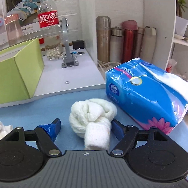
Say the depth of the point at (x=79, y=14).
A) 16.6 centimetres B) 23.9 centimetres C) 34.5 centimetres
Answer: C
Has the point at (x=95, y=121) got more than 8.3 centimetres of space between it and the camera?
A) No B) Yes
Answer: B
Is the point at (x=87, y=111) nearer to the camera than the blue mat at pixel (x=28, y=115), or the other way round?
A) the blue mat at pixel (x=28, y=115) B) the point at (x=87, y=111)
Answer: B
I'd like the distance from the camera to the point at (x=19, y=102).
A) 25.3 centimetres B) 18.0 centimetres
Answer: B
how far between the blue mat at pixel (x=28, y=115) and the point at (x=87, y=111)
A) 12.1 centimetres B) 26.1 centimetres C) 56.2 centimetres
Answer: A
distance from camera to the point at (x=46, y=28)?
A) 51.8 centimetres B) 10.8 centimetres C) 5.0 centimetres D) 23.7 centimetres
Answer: D
